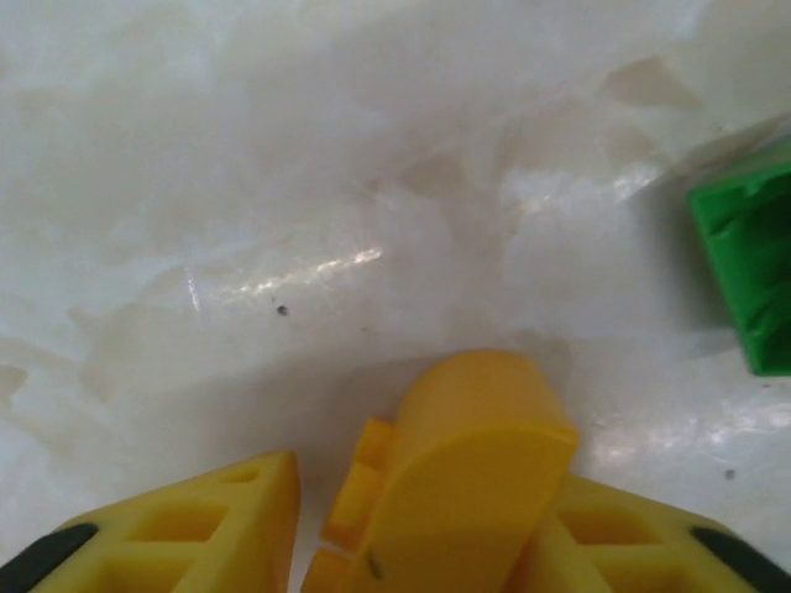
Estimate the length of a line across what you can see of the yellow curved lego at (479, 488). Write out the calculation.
True size ≈ 2.3 cm
Opposite edges: (385, 458), (546, 510)
Size in pixels = √((546 − 385)² + (510 − 458)²) = 169 px
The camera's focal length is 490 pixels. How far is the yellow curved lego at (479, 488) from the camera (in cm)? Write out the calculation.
Depth = focal length × true size / size in pixels = 490 × 2.3 / 169 = 6.7 cm
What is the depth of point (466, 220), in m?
0.085
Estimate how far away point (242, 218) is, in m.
0.088
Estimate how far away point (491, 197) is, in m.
0.084
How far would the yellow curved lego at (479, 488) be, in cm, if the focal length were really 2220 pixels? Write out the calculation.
Depth = focal length × true size / size in pixels = 2220 × 2.3 / 169 = 30.2 cm
